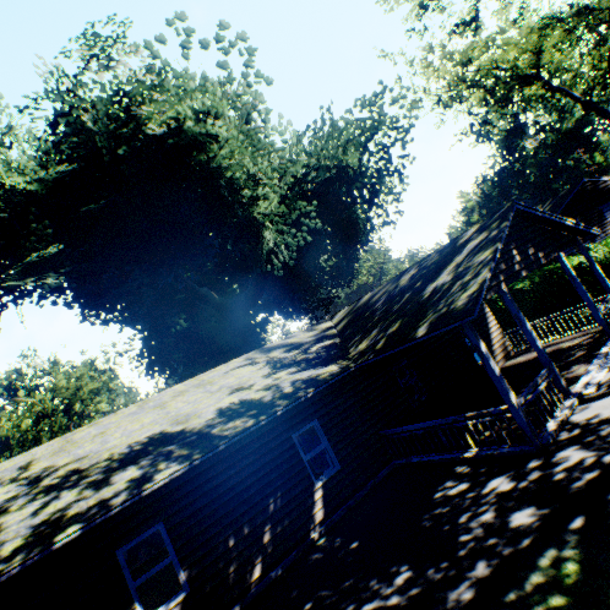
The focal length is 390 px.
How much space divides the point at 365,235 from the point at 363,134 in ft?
23.7

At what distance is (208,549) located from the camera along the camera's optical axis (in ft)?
31.0

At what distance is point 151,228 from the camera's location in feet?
63.8

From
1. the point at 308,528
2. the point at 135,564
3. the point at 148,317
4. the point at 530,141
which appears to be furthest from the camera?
the point at 530,141

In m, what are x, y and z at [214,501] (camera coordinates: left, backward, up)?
(2.24, -9.91, -4.85)

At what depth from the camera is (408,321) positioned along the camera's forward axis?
455 inches

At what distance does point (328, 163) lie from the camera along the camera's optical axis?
23.5 meters

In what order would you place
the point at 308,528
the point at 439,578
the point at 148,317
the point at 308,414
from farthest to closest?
1. the point at 148,317
2. the point at 308,414
3. the point at 308,528
4. the point at 439,578

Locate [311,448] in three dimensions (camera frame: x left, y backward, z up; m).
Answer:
(-0.27, -16.51, -5.92)

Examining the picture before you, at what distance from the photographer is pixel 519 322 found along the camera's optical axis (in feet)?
36.9

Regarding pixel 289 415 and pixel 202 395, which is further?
pixel 202 395

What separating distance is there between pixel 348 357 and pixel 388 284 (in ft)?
16.2

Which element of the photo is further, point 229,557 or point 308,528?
point 308,528

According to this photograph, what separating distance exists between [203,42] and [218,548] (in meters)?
25.1

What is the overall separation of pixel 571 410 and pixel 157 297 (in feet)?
77.1

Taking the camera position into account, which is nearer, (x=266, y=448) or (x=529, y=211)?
(x=266, y=448)

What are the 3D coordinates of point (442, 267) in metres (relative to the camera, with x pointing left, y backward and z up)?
(-4.57, -13.02, 1.27)

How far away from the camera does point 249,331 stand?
27.7 metres

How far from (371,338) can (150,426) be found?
730cm

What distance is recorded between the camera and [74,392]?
45664mm

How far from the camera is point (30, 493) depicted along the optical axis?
934 centimetres

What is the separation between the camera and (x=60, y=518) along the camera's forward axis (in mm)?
7792

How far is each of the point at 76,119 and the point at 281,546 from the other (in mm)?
22751
